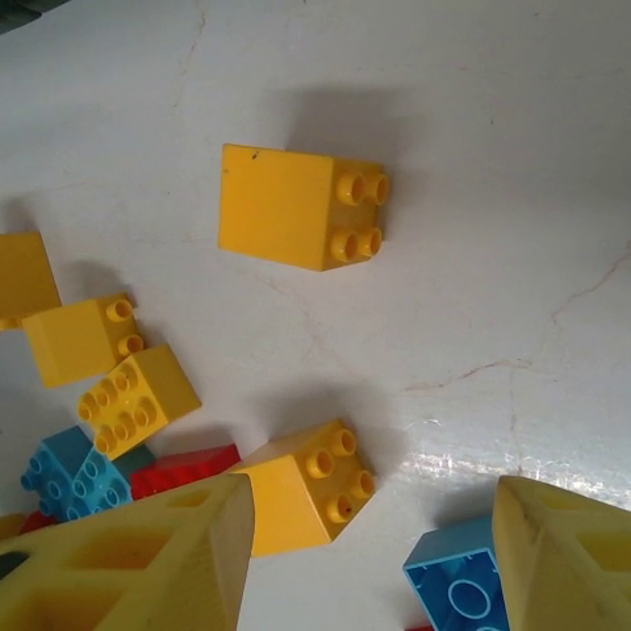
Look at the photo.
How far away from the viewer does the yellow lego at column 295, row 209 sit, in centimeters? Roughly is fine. 15cm
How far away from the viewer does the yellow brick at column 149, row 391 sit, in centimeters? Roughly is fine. 21cm
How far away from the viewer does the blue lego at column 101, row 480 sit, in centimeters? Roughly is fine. 23cm
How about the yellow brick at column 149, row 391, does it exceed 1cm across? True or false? True
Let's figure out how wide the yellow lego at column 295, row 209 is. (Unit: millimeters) 31mm
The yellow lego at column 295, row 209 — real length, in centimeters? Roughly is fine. 5cm
